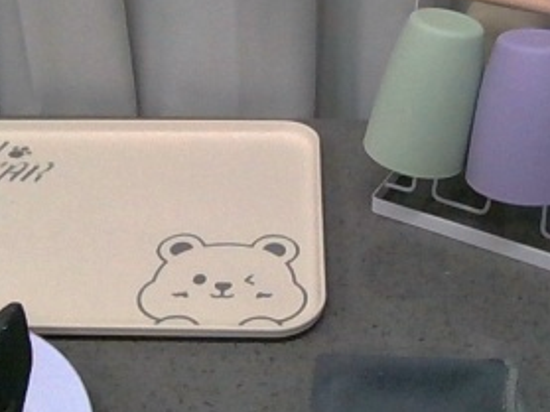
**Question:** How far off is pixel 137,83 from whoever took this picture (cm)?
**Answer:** Estimated at 76.4 centimeters.

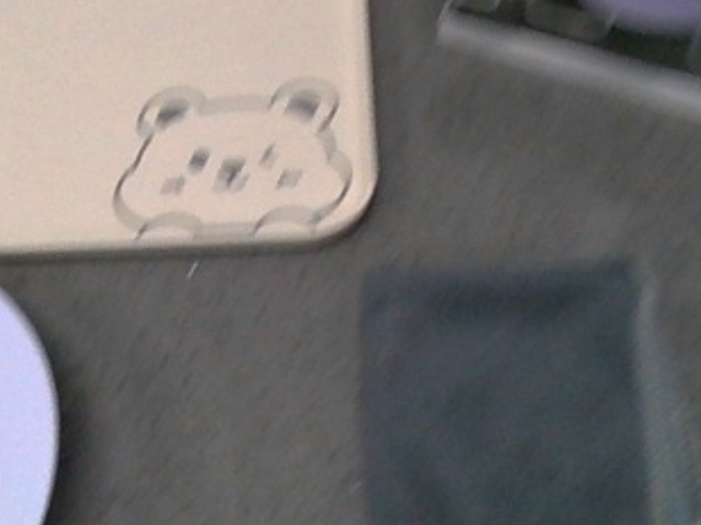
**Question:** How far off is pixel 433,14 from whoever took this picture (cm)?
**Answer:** Estimated at 52.6 centimeters.

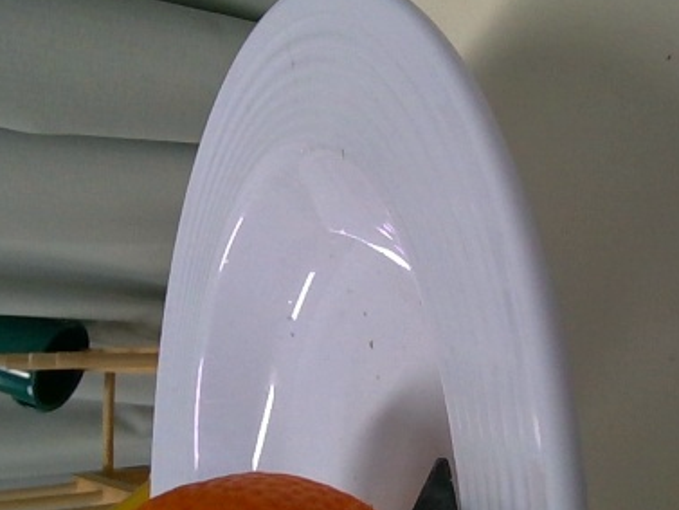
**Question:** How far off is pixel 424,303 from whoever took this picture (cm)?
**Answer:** Estimated at 9.0 centimeters.

